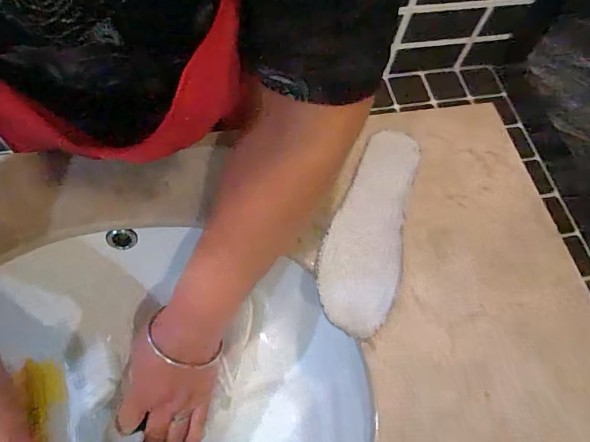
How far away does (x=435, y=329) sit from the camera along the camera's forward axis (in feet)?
1.25

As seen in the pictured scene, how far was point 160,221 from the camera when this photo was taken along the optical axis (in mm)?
415

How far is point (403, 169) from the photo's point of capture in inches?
17.74

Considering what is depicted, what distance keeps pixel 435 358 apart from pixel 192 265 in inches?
9.06

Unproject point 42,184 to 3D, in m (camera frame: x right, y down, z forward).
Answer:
(-0.254, -0.037, 0.407)

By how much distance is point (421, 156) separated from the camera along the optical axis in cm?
46.3

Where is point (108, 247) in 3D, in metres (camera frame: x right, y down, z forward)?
(-0.203, 0.029, 0.441)

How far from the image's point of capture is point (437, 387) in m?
0.36

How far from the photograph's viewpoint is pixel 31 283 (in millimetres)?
433

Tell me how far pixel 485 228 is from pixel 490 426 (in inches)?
7.13

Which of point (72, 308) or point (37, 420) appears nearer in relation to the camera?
point (37, 420)

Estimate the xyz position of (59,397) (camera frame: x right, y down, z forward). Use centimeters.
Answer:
(-21.1, 15.8, 36.3)

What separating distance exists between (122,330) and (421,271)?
347 mm

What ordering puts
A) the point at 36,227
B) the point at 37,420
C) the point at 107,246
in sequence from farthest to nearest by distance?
the point at 107,246 → the point at 36,227 → the point at 37,420

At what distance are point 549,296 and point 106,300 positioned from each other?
463 mm

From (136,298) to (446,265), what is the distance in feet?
1.14

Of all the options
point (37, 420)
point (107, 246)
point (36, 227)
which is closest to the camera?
point (37, 420)

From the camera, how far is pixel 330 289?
385 millimetres

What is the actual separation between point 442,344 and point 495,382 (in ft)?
0.17

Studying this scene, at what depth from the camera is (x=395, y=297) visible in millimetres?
388

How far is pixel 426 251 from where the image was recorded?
16.16 inches

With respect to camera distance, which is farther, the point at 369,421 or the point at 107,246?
the point at 107,246

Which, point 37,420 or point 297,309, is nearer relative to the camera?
point 37,420
